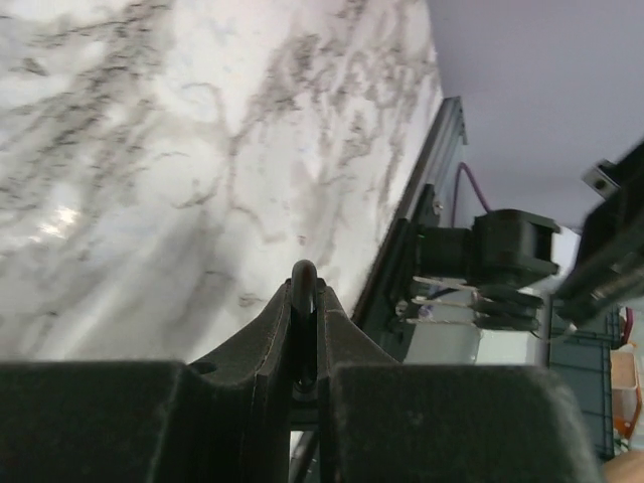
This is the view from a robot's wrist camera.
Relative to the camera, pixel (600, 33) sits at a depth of 516 millimetres.
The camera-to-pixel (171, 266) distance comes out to 192 millimetres.
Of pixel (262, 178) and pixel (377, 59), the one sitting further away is pixel (377, 59).
